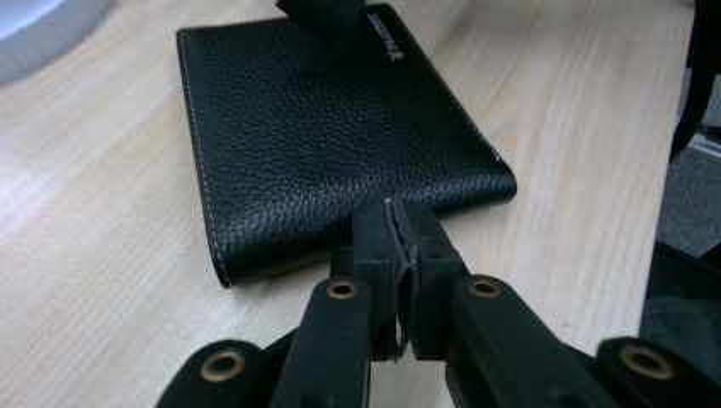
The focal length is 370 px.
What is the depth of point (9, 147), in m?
0.136
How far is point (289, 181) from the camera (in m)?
0.114
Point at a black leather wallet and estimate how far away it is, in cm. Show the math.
Position in the image: (332, 124)
Endpoints: (197, 160), (451, 96)
Span in the image = √((451 − 197)² + (160 − 96)²) = 262 px
Actual span ≈ 9.1 cm
Distance = focal length × actual span / span in the image = 370 × 9.1 / 262 = 12.9 cm
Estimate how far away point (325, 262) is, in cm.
12.0
